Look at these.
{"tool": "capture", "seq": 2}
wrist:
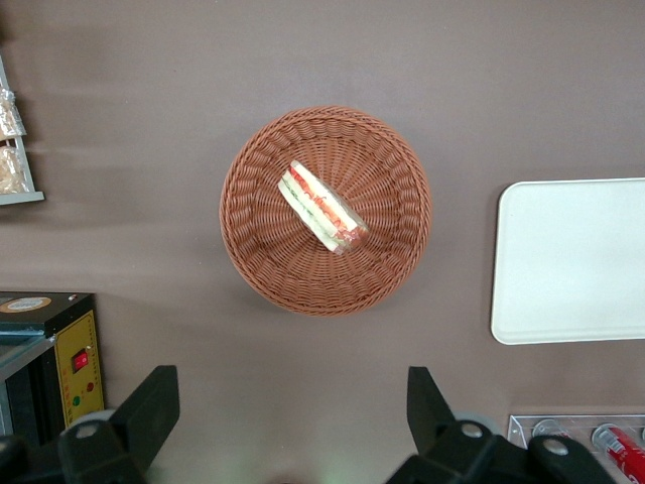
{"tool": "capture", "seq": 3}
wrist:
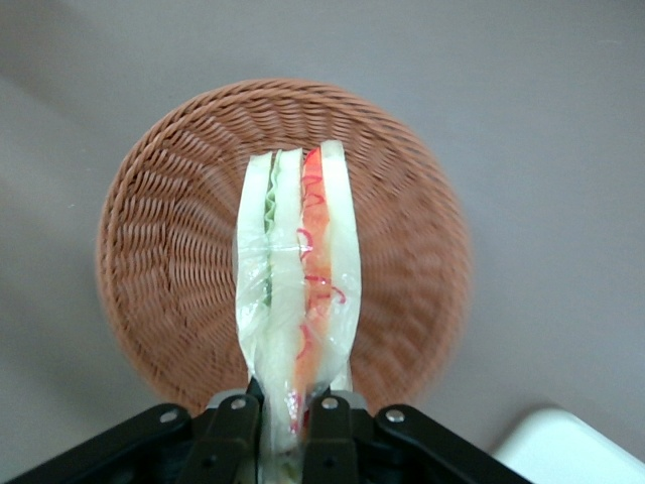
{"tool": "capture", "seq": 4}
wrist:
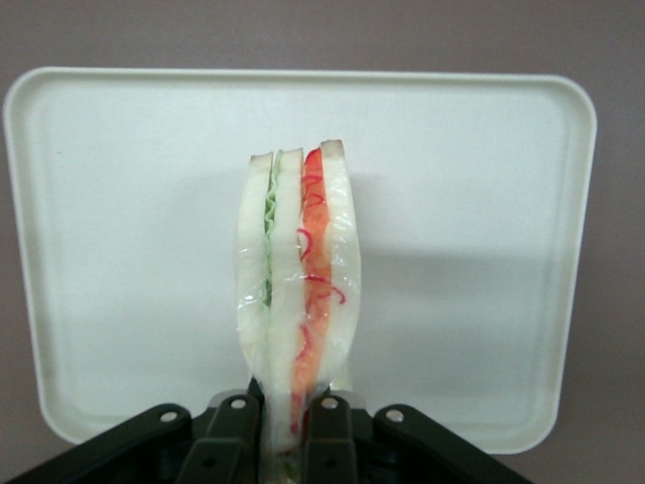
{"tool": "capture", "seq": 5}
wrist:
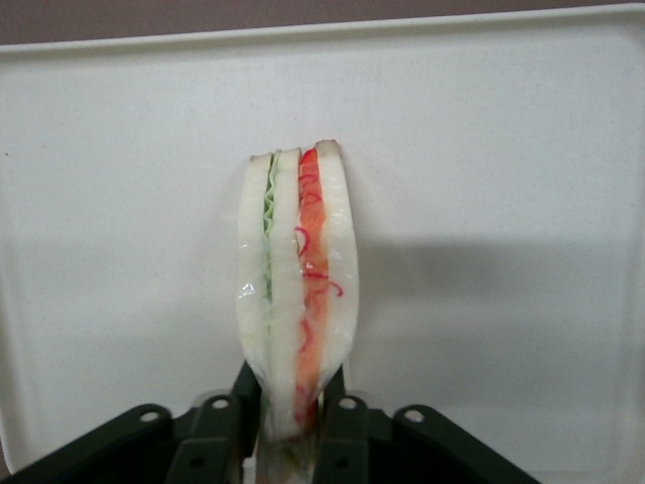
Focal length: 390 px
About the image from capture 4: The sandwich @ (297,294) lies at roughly 0.135 meters from the camera.
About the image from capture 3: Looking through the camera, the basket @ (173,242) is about 0.349 meters away.
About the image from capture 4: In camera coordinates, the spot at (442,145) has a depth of 0.260 meters.
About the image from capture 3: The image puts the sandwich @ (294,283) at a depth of 0.140 meters.
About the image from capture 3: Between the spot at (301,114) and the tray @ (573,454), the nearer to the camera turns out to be the spot at (301,114).
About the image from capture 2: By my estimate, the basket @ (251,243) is 0.581 meters from the camera.
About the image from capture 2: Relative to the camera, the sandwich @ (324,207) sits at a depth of 0.493 meters.
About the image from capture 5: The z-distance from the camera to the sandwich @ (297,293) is 0.139 meters.
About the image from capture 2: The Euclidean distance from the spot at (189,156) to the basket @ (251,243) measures 0.156 meters.
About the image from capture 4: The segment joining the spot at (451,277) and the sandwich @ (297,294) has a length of 0.171 meters.
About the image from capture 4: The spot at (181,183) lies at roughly 0.266 meters from the camera.
